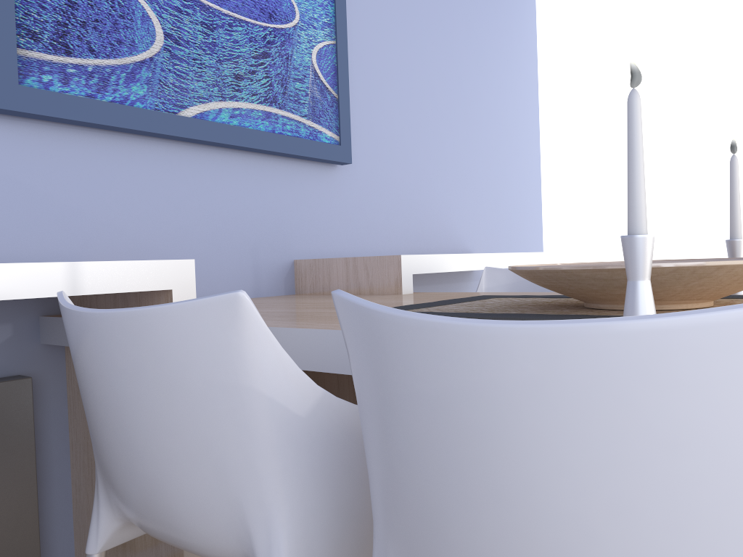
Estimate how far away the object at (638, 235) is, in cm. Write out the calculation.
Endpoints: (633, 63), (640, 314)
Actual span: about 32.4 cm
Span in pixels = sqrt((640 - 633)^2 + (314 - 63)^2) = 251 px
Focal length: about 640 px
Depth = focal length * actual span / span in pixels = 640 * 32.4 / 251 = 82.6 cm
